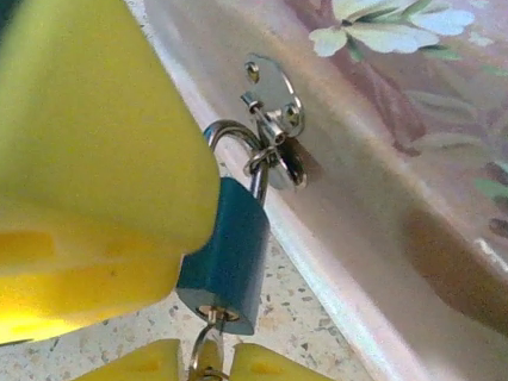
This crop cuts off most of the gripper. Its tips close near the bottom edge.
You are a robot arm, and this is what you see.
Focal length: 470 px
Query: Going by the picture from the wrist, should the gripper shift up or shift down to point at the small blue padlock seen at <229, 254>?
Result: Up.
